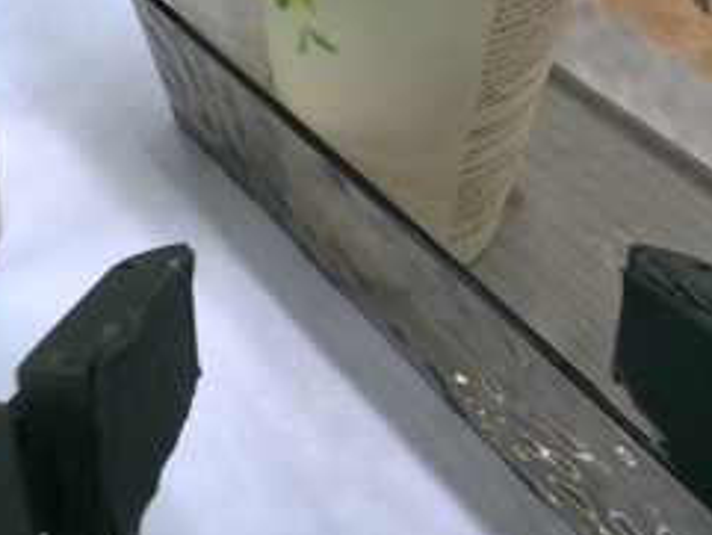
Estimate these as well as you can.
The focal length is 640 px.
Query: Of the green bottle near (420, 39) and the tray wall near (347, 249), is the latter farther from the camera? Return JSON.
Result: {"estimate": true}
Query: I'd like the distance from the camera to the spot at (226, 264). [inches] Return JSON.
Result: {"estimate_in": 9.3}
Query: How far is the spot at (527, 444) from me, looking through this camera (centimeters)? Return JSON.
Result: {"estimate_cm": 17.5}
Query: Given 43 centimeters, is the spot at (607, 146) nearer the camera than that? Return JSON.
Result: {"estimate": true}
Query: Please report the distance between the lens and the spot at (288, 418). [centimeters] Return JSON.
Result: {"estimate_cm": 20.8}
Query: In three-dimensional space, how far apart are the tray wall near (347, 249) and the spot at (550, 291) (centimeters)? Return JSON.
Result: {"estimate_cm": 8.1}
